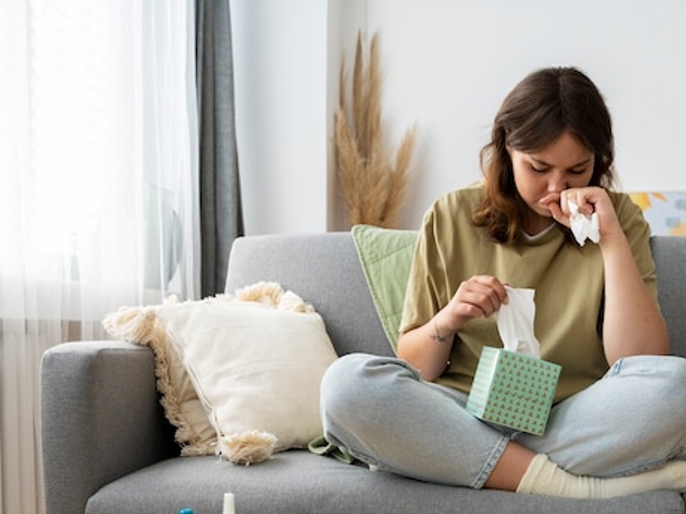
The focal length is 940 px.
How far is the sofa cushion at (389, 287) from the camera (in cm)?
221.1
